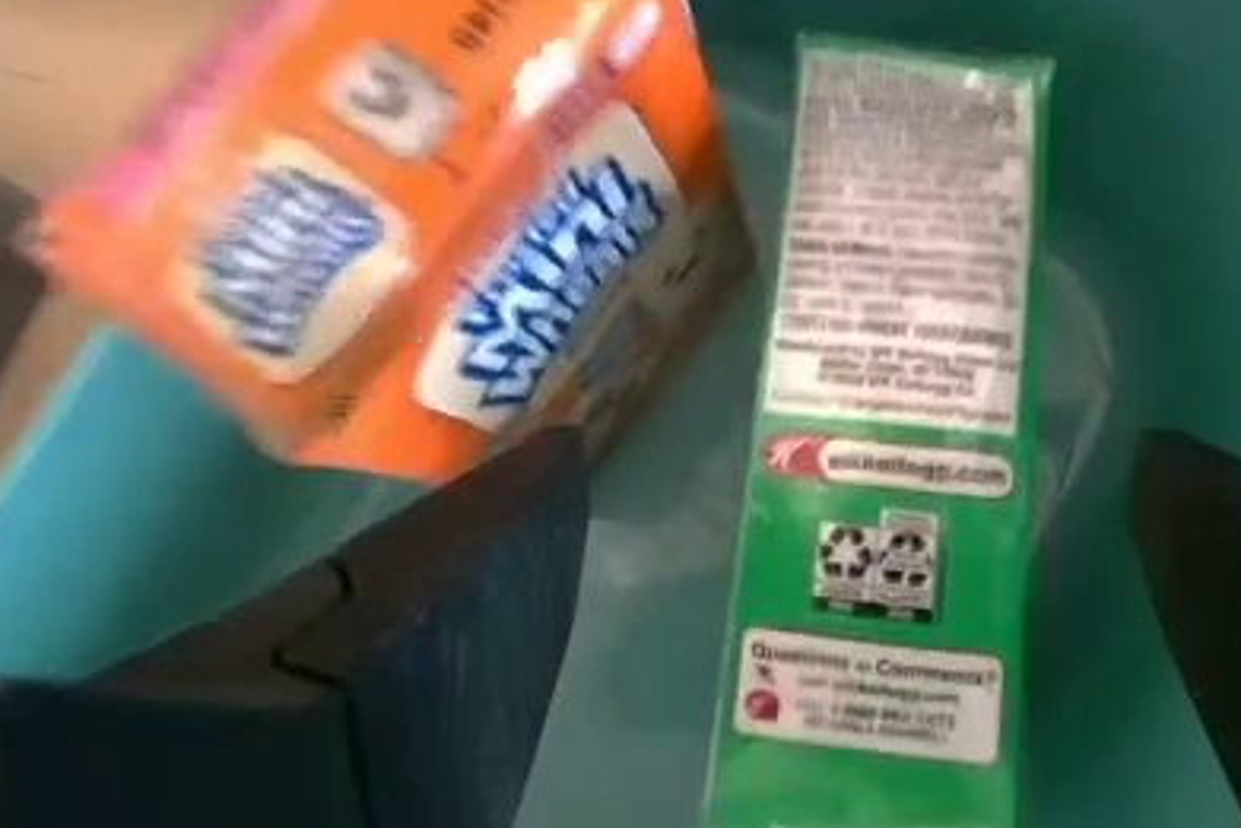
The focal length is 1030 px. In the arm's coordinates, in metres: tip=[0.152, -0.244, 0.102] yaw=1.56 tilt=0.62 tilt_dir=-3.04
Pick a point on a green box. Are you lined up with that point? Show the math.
Green box: pixel (893, 433)
Where the gripper would land, going straight down: (870, 497)
Error right in the picture ≈ 0.004 m
Error up in the picture ≈ 0.009 m
Picture right, in the arm's axes = (cos(yaw), sin(yaw)) = (cos(1.56), sin(1.56)) = (0.011, 1.000)
Picture up, in the arm's axes = (-sin(yaw), cos(yaw)) = (-1.000, 0.011)
Move = error right × picture right + error up × picture up = 0.004 × (0.011, 1.000) + 0.009 × (-1.000, 0.011) = (-0.009, 0.004) m
Target = tip + move = (0.152, -0.244) + (-0.009, 0.004) = (0.143, -0.240) m
Length of the move = √((-0.009)² + 0.004²) = 0.010 m
Lined up (within 0.02 m)? 0.010 < 0.02, so yes
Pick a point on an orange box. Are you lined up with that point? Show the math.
Orange box: pixel (398, 210)
Where the gripper would land, going straight down: (870, 497)
Error right in the picture ≈ -0.050 m
Error up in the picture ≈ 0.027 m
Picture right, in the arm's axes = (cos(yaw), sin(yaw)) = (cos(1.56), sin(1.56)) = (0.011, 1.000)
Picture up, in the arm's axes = (-sin(yaw), cos(yaw)) = (-1.000, 0.011)
Move = error right × picture right + error up × picture up = -0.050 × (0.011, 1.000) + 0.027 × (-1.000, 0.011) = (-0.028, -0.050) m
Target = tip + move = (0.152, -0.244) + (-0.028, -0.050) = (0.124, -0.294) m
Length of the move = √((-0.028)² + (-0.050)²) = 0.057 m
Lined up (within 0.02 m)? 0.057 ≥ 0.02, so no
